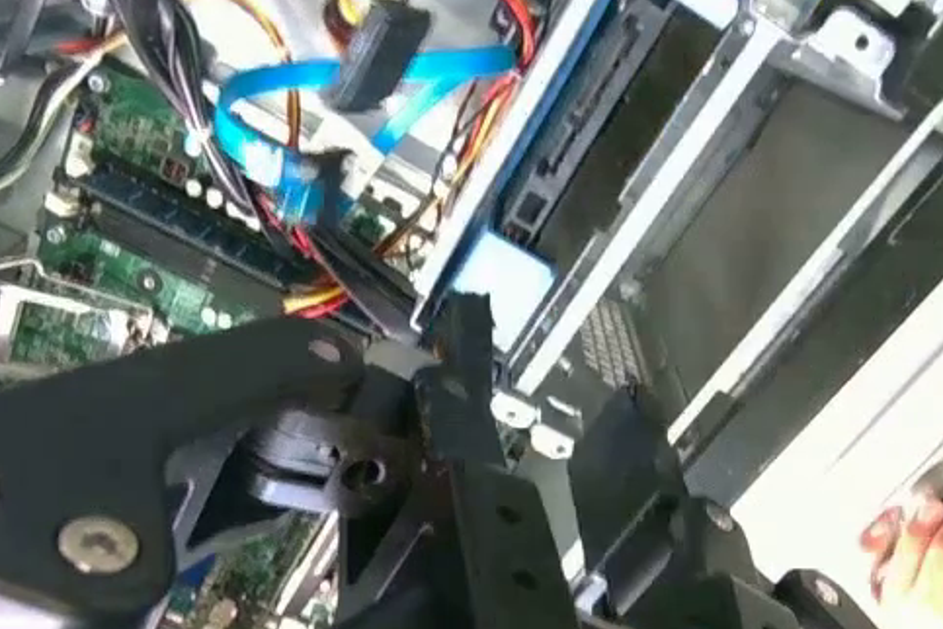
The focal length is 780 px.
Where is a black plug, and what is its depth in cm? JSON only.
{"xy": [385, 47], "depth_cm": 15.2}
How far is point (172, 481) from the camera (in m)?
0.080
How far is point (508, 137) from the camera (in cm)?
19.1
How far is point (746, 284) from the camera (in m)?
0.263
